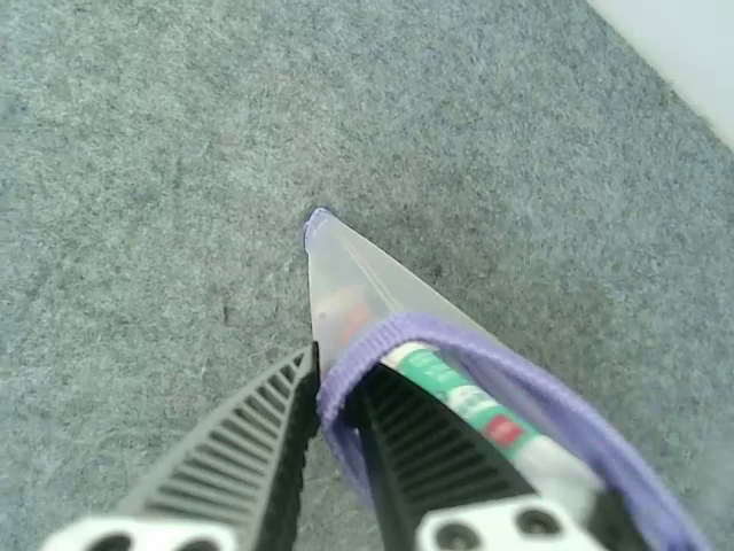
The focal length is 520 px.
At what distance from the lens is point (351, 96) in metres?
0.256

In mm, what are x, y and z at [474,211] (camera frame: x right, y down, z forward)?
(63, -33, 281)

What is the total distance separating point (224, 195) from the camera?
24.8 cm

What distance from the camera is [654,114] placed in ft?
0.978

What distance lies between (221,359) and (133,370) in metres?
0.040

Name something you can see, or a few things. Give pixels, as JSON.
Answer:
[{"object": "translucent pouch", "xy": [345, 288]}]

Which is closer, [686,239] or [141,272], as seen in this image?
[141,272]

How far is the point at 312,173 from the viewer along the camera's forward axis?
10.12 inches

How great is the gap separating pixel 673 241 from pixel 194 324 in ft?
0.921

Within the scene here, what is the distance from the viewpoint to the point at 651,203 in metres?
0.308

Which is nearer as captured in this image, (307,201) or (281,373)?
(281,373)

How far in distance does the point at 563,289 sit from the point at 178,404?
219mm

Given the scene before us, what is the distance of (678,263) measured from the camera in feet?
1.051

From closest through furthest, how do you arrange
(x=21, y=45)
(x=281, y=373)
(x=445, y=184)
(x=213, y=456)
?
(x=213, y=456) < (x=281, y=373) < (x=21, y=45) < (x=445, y=184)

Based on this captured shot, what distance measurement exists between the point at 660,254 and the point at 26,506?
36.4cm

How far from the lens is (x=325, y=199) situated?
260 mm

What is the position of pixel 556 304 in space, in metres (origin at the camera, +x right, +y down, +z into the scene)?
(0.115, 0.019, 0.304)

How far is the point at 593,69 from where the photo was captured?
0.284 meters
